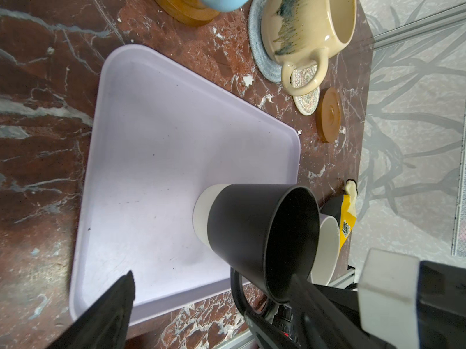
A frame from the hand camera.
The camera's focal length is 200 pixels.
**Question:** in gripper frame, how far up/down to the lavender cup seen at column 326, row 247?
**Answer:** Down by 126 mm

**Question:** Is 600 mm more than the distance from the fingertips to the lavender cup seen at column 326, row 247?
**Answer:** Yep

